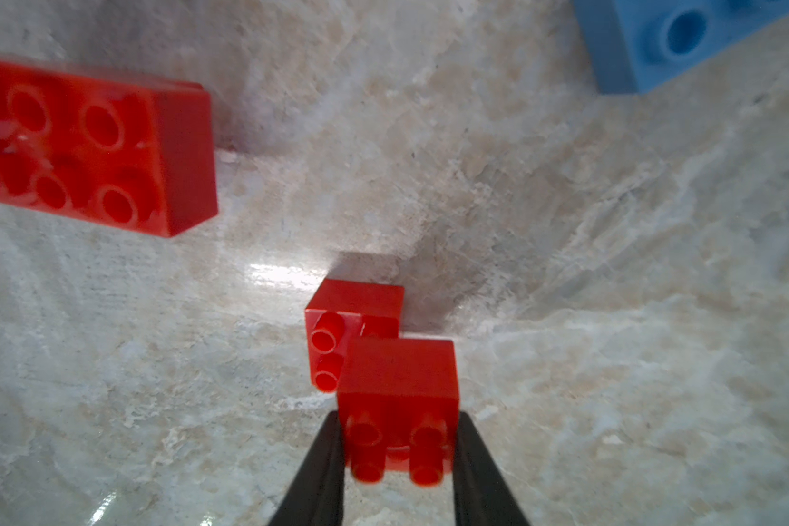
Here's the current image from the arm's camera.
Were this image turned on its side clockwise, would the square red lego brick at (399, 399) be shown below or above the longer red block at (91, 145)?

Below.

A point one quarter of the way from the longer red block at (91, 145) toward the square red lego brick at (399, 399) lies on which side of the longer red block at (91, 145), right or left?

Right.

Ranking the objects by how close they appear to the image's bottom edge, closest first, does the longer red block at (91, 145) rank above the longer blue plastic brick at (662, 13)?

Yes.

